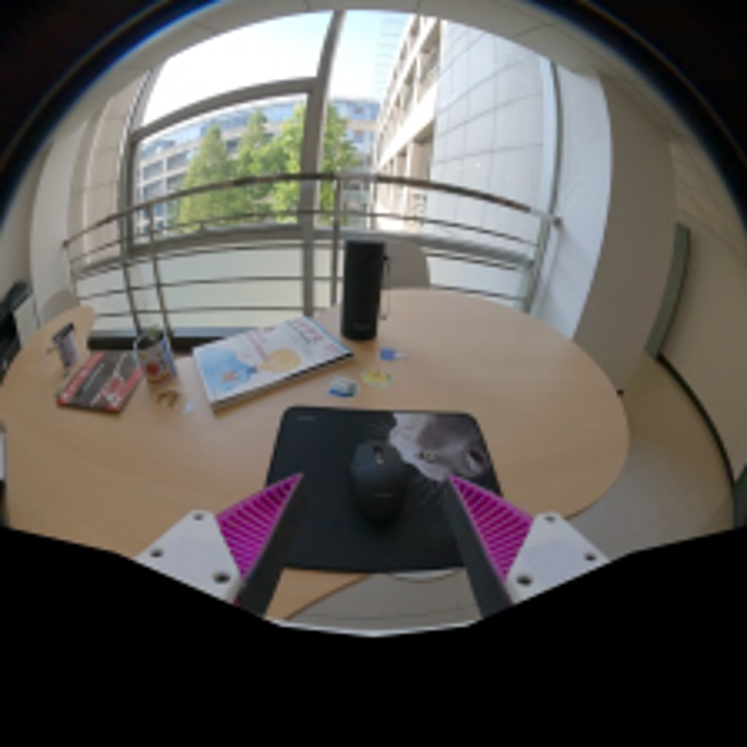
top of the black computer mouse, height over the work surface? 4.5 centimeters
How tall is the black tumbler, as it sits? 19.7 centimeters
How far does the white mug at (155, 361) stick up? 8.2 centimeters
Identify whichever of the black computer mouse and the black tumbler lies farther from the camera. the black tumbler
